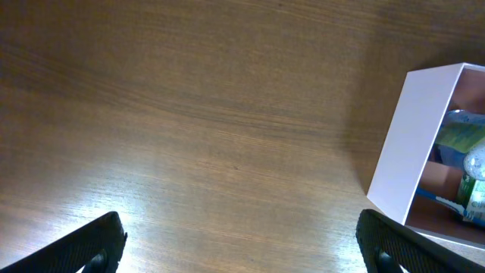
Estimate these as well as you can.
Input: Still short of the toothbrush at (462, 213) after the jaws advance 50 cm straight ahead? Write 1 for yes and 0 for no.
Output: 0
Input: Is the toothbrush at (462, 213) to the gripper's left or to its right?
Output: right
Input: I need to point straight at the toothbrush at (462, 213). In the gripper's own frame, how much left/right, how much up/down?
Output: 31.0 cm right / 17.6 cm down
